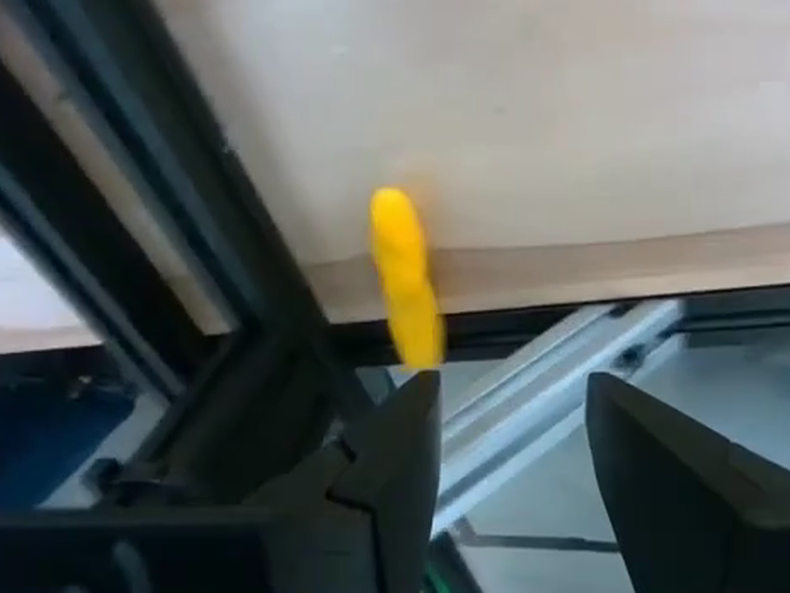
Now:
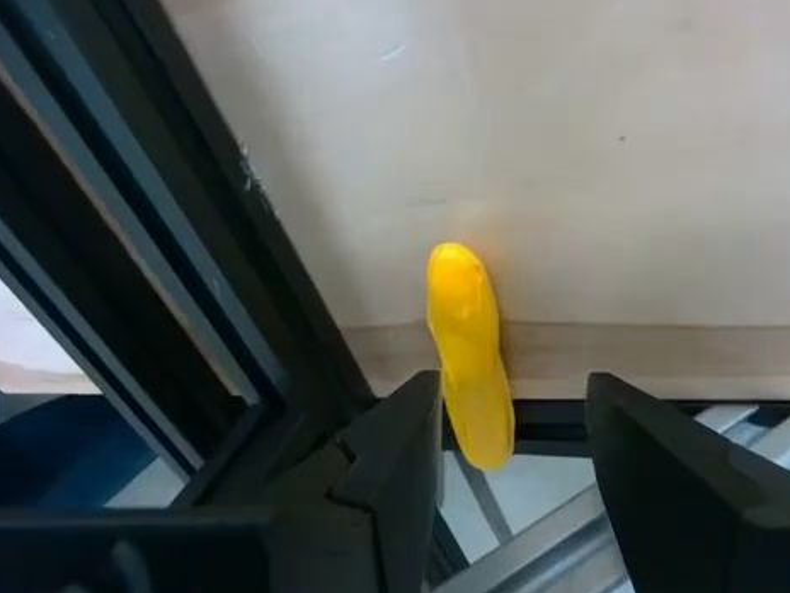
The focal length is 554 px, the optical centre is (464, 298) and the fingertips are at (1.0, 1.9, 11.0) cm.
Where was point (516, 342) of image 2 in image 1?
[442, 266]
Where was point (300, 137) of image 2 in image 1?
[268, 109]
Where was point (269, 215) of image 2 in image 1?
[242, 174]
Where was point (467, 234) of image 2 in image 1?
[400, 181]
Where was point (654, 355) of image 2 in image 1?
[544, 270]
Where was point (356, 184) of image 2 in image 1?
[313, 145]
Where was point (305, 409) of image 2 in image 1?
[274, 336]
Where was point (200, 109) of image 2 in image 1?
[187, 88]
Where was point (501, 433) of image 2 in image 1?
[435, 345]
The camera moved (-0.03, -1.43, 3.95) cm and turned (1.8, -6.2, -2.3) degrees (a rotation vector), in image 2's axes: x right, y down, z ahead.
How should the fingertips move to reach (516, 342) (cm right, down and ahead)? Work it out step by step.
Match in image 1: (442, 266)
Lens distortion: small
With the camera's turn undone = (442, 266) rotated by (-1.8, 6.2, 2.3) degrees = (503, 284)
Parallax in y = 284 − 342 = -58 px
Pixels from centre = 284 − 298 = -14 px
Depth = (focal length × move down − pixels from centre × move ahead) ÷ parallax = (554 × (-1.43) − (-14) × 3.95) ÷ (-58) = (-792.22 − (-55.3)) ÷ (-58) = -736.92 ÷ (-58) = 12.7 cm
Right of the camera = (x − centre x) × depth ÷ focal length = (516 − 464) × 12.7 ÷ 554 = 1.2 cm
Down from the camera = (y − centre y) × depth ÷ focal length = (342 − 298) × 12.7 ÷ 554 = 1.0 cm
From the fingertips = (right, down, depth) − fingertips = (1.2, 1.0, 12.7) − (1.0, 1.9, 11.0) = (0.2, -0.9, 1.7) cm
Between the fingers? no
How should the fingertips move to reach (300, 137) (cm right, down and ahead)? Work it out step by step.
Match in image 1: (268, 109)
Lens distortion: small
With the camera's turn undone = (268, 109) rotated by (-1.8, 6.2, 2.3) degrees = (342, 127)
Parallax in x = 342 − 300 = 42 px
Pixels from centre = 342 − 464 = -122 px
Depth = (focal length × move right − pixels from centre × move ahead) ÷ parallax = (554 × (-0.03) − (-122) × 3.95) ÷ 42 = (-16.62 − (-481.9)) ÷ 42 = 465.28 ÷ 42 = 11.1 cm
Right of the camera = (x − centre x) × depth ÷ focal length = (300 − 464) × 11.1 ÷ 554 = -3.3 cm
Down from the camera = (y − centre y) × depth ÷ focal length = (137 − 298) × 11.1 ÷ 554 = -3.2 cm
From the fingertips = (right, down, depth) − fingertips = (-3.3, -3.2, 11.1) − (1.0, 1.9, 11.0) = (-4.3, -5.1, 0.1) cm
Between the fingers? no
